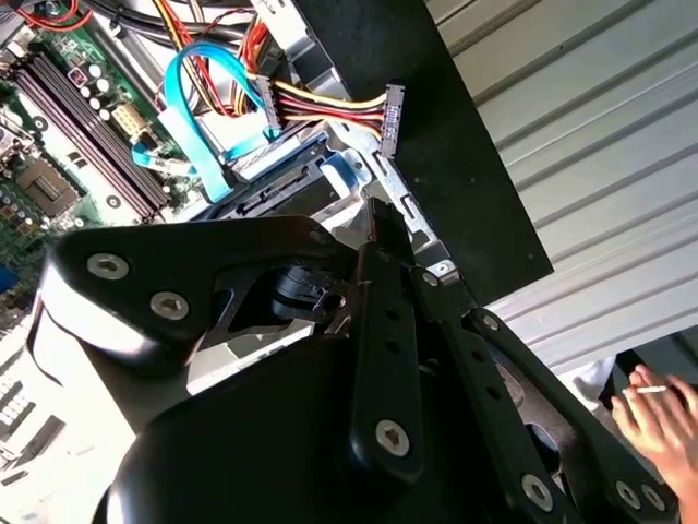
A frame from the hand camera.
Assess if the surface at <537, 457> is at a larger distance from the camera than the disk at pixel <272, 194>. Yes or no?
no
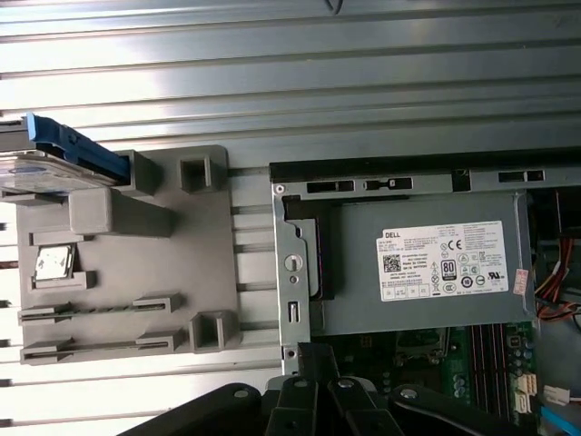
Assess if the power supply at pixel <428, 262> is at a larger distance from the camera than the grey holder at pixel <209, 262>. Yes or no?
no
